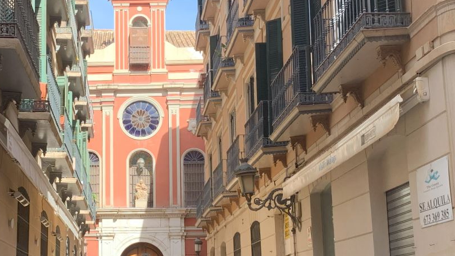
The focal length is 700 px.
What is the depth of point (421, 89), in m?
6.797
